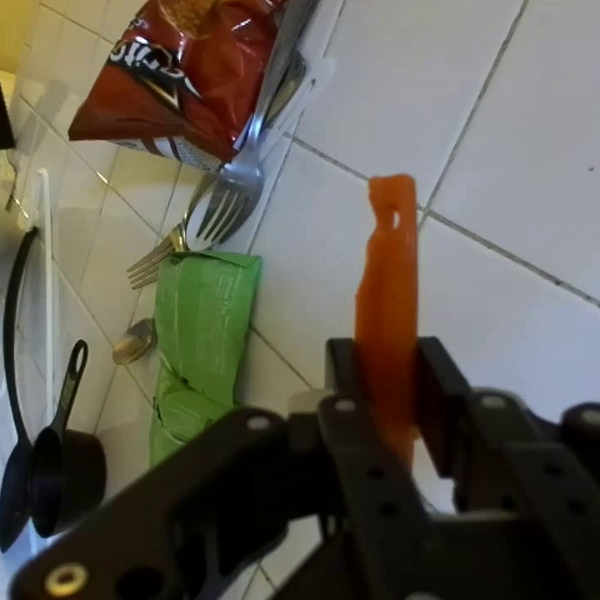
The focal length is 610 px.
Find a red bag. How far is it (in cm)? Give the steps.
Location: (170, 101)
Edge pixels: (111, 51), (257, 92)
Span in the image = sqrt((257 - 111)^2 + (92 - 51)^2) = 152 px
Physical span ≈ 9.2 cm
Depth = focal length * physical span / span in the image = 610 * 9.2 / 152 = 36.9 cm
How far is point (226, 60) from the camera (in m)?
0.369
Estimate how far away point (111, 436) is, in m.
0.526
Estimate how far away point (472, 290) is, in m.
0.265
